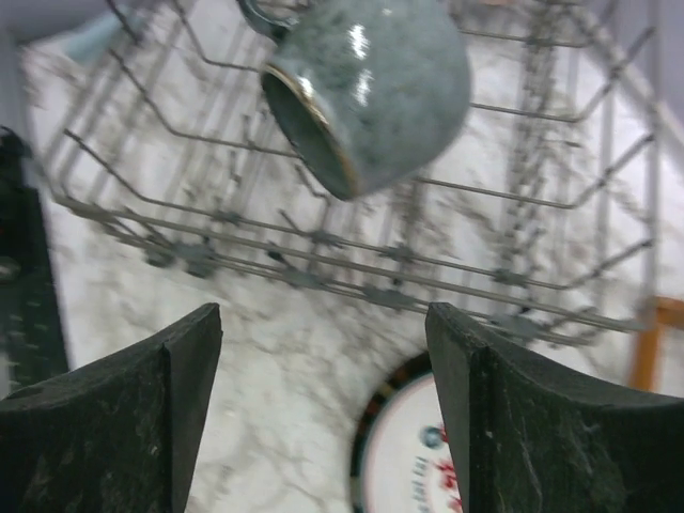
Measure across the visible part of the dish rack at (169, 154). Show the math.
Physical size ≈ 73.3 cm
Opposite edges: (47, 172), (657, 172)
Size in pixels = 657 - 47 = 610 px
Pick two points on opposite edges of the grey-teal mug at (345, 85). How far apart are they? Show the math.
Physical size ≈ 10.4 cm
Opposite edges: (269, 106), (466, 52)
Size in pixels = √((466 - 269)² + (106 - 52)²) = 204 px
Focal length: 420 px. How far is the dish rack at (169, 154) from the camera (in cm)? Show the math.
Distance = focal length · physical size / size in pixels = 420 · 73.3 / 610 = 50.5 cm
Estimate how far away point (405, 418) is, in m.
0.374
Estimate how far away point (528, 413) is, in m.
0.071
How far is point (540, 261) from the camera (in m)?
0.448
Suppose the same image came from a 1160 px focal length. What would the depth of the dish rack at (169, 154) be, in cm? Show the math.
Distance = focal length · physical size / size in pixels = 1160 · 73.3 / 610 = 139.4 cm
